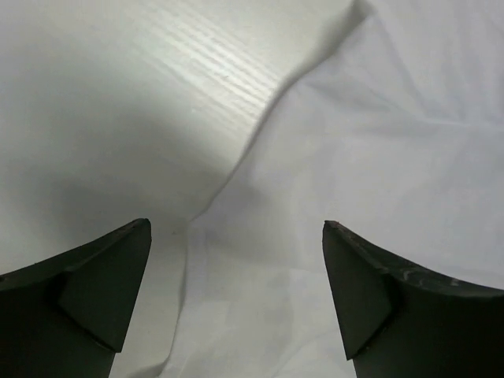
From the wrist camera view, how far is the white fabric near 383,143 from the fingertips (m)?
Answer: about 0.152 m
